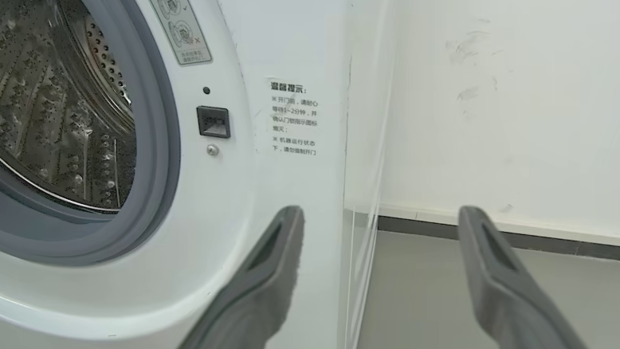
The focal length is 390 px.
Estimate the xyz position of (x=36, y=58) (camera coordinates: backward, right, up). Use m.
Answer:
(-0.691, -0.425, 0.181)

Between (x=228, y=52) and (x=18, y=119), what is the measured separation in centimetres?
55.2

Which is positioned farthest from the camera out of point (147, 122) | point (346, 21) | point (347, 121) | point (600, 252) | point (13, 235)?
point (600, 252)

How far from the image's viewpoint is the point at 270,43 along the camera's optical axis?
24.5 cm

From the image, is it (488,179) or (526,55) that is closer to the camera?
(526,55)

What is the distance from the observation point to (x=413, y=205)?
3.206ft

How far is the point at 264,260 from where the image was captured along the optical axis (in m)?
0.094

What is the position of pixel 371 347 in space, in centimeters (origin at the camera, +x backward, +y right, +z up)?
(-69.3, 11.2, -31.5)

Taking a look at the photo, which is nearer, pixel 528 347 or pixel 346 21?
pixel 528 347

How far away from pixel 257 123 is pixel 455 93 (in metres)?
0.672

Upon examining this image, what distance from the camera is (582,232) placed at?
2.789 ft

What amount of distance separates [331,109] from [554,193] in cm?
81.3

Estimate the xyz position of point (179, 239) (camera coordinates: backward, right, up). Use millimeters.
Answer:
(-369, -113, -58)

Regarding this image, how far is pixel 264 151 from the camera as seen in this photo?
279 millimetres

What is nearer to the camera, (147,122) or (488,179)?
(147,122)

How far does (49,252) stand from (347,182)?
0.319 m

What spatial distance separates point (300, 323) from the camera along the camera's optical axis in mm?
350

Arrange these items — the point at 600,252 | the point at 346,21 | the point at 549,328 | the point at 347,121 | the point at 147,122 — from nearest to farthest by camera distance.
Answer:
the point at 549,328, the point at 346,21, the point at 347,121, the point at 147,122, the point at 600,252

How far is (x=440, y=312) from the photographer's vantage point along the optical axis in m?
0.755

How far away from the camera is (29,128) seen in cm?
68.3

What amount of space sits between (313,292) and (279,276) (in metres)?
0.252

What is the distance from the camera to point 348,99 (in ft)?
0.823

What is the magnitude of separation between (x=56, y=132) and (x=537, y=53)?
88.7 cm
